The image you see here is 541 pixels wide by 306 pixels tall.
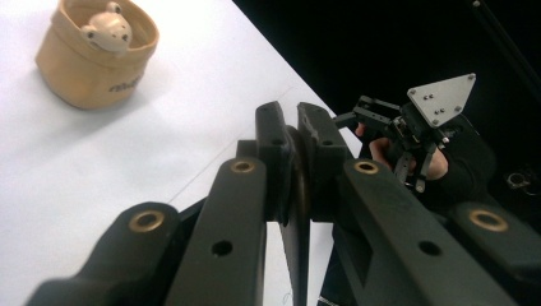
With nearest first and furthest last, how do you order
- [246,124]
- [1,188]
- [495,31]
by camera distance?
[1,188], [246,124], [495,31]

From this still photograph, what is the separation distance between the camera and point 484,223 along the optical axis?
0.199ft

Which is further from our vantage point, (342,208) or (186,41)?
(186,41)

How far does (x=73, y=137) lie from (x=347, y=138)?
0.473 metres

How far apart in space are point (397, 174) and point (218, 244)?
1.060ft

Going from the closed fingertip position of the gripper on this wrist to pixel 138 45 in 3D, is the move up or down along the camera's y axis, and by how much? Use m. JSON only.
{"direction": "up", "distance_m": 0.100}

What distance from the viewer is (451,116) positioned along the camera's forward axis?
0.978 ft

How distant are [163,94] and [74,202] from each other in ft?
0.515

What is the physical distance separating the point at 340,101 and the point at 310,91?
73.2cm

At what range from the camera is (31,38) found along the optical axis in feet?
0.848

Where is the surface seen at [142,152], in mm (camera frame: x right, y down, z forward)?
(-127, -1, 273)

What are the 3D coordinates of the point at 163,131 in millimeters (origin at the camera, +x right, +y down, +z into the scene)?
(-116, -23, 301)

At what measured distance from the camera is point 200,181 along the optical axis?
301mm

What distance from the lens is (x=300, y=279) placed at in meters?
0.096

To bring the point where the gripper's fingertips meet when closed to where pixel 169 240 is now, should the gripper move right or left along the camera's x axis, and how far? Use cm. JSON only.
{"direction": "left", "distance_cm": 2.6}

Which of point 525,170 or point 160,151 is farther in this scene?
point 525,170

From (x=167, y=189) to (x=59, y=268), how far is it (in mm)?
103

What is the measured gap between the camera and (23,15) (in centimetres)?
26.6

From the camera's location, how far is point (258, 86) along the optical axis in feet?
1.530

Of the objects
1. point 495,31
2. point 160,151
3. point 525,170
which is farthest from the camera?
point 525,170

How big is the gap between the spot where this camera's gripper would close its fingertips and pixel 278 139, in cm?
1.5

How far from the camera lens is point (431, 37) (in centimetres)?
102.6

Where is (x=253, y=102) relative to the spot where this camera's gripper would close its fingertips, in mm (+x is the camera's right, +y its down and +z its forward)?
(-32, -75, 327)

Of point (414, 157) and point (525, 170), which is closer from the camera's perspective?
point (414, 157)

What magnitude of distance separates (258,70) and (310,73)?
2.557ft

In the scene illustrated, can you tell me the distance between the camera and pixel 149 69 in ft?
1.092

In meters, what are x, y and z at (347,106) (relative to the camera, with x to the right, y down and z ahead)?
(0.358, -0.218, 1.286)
